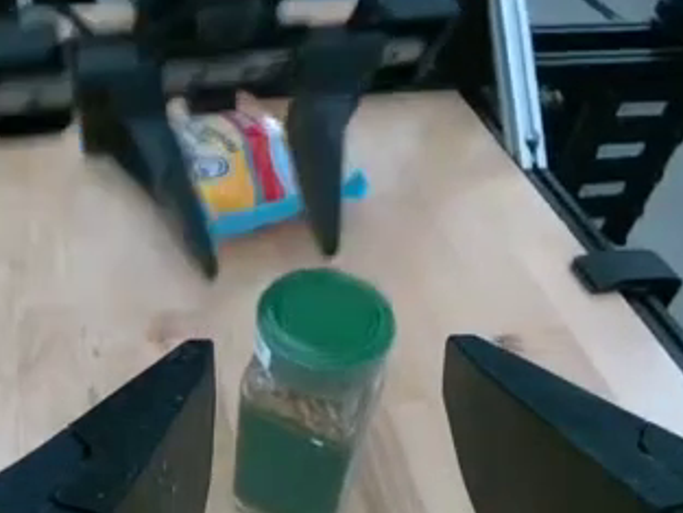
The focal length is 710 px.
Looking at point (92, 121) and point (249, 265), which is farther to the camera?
point (249, 265)

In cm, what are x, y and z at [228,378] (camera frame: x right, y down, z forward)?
(-5.4, 5.8, 33.3)

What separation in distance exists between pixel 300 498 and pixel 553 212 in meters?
0.284

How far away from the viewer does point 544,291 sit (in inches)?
16.22

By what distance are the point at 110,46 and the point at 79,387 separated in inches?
6.41

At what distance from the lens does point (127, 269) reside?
0.376m

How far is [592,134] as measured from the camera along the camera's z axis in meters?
0.639

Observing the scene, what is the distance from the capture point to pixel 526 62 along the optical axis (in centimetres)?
51.3

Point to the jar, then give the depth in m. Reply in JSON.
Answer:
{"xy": [310, 400], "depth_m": 0.225}

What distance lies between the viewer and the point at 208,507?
0.933ft

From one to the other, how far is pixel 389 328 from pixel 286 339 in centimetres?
3.3

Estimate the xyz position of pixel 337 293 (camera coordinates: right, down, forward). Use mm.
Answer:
(-2, 12, 234)

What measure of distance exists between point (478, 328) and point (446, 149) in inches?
6.69

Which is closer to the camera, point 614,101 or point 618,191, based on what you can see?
point 614,101

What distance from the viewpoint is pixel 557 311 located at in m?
0.401

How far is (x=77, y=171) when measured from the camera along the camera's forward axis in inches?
17.04

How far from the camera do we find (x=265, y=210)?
0.389 m

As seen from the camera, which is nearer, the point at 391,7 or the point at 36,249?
the point at 391,7
